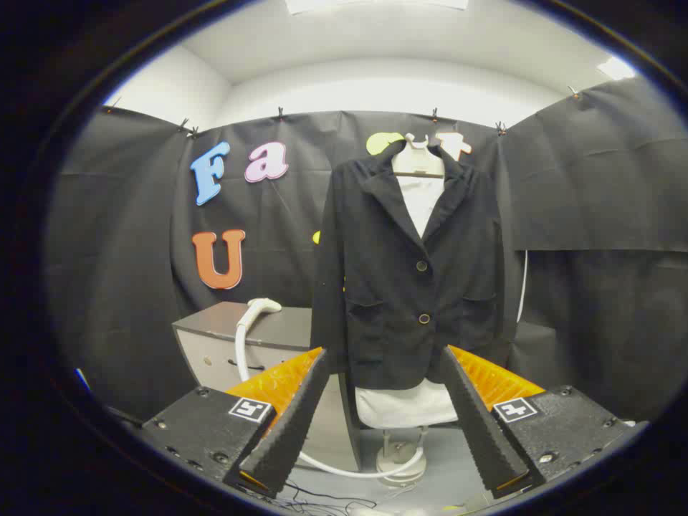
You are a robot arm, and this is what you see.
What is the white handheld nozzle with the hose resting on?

It is resting on top of the cabinet.

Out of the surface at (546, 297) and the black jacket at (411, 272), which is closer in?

The black jacket at (411, 272)

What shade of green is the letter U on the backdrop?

It isn't green; the U is orange.

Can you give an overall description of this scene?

A wide, round fisheye view shows an indoor space lined with dark cloth, with a garment hanging in the middle. Colourful letters decorate the backdrop, and a low piece of furniture and a white hose are nearby. Two gripper fingers with orange parts reach in from the bottom.

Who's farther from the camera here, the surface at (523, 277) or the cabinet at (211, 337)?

The surface at (523, 277)

